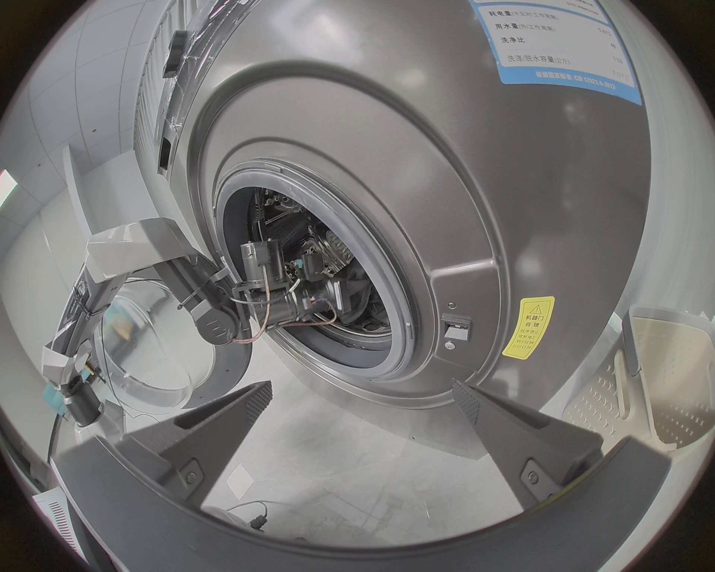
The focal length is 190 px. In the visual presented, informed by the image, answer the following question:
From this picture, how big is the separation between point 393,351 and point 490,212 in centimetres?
15.7

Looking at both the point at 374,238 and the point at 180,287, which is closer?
the point at 374,238

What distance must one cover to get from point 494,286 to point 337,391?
439 mm

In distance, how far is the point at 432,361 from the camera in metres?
0.169

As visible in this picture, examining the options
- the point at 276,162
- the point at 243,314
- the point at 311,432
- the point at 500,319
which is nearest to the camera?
the point at 500,319

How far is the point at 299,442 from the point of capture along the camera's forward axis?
0.481m

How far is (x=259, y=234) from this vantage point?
0.324m

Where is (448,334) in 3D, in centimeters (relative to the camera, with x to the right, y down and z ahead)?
(7.0, 3.8, 13.9)

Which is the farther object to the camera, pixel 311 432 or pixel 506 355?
pixel 311 432

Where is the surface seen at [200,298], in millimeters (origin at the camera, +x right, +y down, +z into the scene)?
(-200, 17, 206)

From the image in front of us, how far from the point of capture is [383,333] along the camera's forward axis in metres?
0.325

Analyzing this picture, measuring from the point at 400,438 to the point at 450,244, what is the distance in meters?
0.547

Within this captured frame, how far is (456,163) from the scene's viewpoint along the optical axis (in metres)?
0.070

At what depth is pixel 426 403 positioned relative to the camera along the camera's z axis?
0.732 feet

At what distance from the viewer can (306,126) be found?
95mm

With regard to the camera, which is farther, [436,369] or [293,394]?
[293,394]

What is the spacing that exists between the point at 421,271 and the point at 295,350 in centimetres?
38.6

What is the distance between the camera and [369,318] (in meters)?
0.365

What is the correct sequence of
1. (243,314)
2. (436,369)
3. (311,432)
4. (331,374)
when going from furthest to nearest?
(311,432)
(331,374)
(243,314)
(436,369)

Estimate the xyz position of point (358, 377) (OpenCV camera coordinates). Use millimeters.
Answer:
(1, 146, 292)

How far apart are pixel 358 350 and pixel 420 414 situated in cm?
14.7

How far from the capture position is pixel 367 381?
28.7cm

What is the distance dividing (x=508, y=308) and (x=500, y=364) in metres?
0.057
